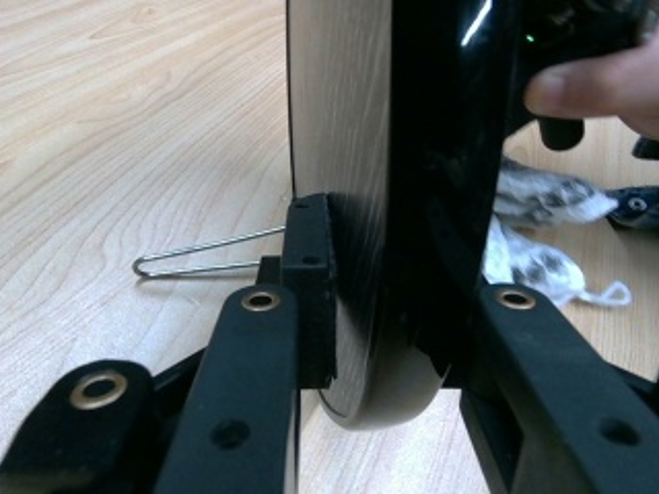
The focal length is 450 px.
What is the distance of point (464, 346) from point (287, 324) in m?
0.033

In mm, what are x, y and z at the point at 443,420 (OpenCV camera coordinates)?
(48, 72, 185)

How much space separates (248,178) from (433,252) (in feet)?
0.640

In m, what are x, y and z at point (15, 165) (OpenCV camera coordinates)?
(-0.155, -0.040, 0.218)

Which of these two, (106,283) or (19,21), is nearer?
(106,283)

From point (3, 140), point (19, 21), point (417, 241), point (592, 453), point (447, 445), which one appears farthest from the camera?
point (19, 21)

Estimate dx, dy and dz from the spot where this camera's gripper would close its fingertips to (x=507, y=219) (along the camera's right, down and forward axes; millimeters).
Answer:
(99, -12, 153)

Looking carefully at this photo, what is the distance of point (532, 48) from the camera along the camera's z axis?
6.93 inches

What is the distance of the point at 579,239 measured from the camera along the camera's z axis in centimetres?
28.3

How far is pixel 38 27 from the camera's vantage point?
295 millimetres

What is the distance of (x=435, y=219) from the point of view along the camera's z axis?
6.7 cm

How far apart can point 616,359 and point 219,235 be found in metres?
0.212

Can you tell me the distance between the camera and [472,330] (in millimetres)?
80

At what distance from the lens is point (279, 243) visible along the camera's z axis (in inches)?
8.89

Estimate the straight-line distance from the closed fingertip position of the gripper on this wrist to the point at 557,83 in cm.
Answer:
11.5

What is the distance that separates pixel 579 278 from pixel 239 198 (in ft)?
0.625

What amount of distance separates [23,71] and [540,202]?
12.21 inches

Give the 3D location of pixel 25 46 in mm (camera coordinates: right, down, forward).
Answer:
(-192, -127, 280)

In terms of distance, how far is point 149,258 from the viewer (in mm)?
202

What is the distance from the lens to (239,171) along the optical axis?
25.2cm

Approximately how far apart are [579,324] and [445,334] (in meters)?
0.196

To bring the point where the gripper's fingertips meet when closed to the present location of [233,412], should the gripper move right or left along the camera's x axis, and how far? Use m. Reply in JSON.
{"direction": "left", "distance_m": 0.016}

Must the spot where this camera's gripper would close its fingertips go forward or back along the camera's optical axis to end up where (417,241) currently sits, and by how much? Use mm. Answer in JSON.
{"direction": "back", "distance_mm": 39}

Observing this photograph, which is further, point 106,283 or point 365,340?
point 106,283

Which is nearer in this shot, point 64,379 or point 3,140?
point 64,379

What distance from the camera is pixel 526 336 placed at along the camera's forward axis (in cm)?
6.9

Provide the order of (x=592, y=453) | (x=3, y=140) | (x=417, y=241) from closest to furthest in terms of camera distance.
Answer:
(x=592, y=453) → (x=417, y=241) → (x=3, y=140)
